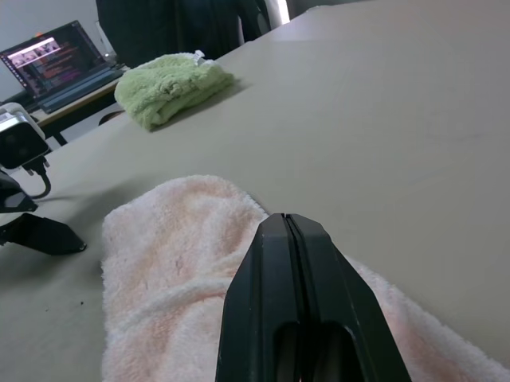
Would cropping away the right half of this picture keep the laptop in view?
Yes
Swinging the camera to the left, is the green towel near x=172, y=88 lost from view later or earlier than the middle of the current shot?
Later
Should someone behind the camera, looking the same way, grab the green towel near x=172, y=88 with their right or left hand if they want to reach across their body?
Right
